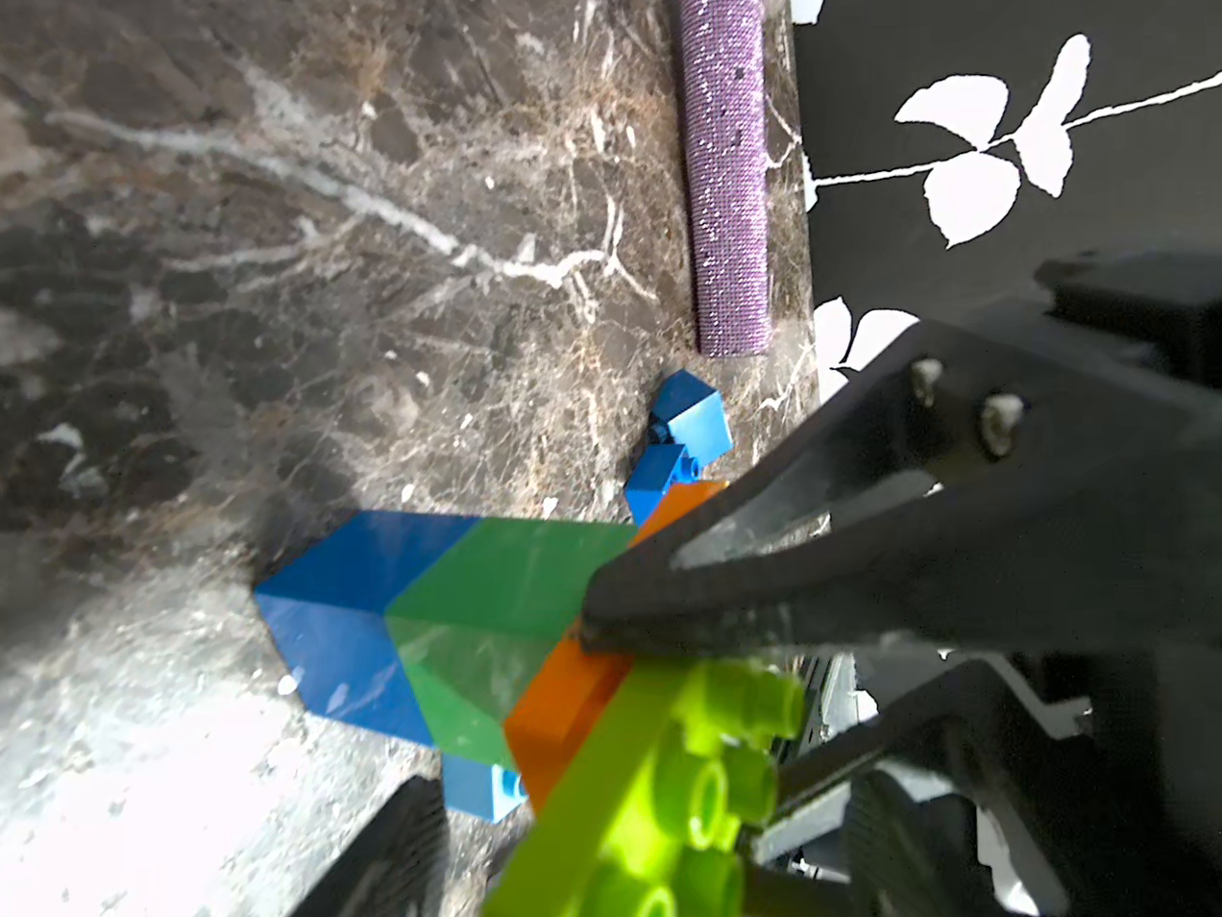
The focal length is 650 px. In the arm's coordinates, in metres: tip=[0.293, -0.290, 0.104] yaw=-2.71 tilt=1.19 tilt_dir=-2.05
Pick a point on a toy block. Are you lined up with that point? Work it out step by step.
Toy block: pixel (498, 590)
Going straight down, the gripper lands at: (637, 797)
Gap right in the image ≈ 0.006 m (as if seen from straight overhead; perspective puts the point's pixel left of the landing spot)
Gap up in the image ≈ 0.027 m
Image right, in the arm's axes = (cos(yaw), sin(yaw)) = (cos(-2.71), sin(-2.71)) = (-0.908, -0.418)
Image up, in the arm's axes = (-sin(yaw), cos(yaw)) = (0.418, -0.908)
Move = gap right × image right + gap up × image up = 0.006 × (-0.908, -0.418) + 0.027 × (0.418, -0.908) = (0.006, -0.027) m
New position = tip + move = (0.293, -0.290) + (0.006, -0.027) = (0.299, -0.317) m
Length of the move = √(0.006² + (-0.027)²) = 0.028 m
Lined up (within 0.02 m)? 0.028 ≥ 0.02, so no
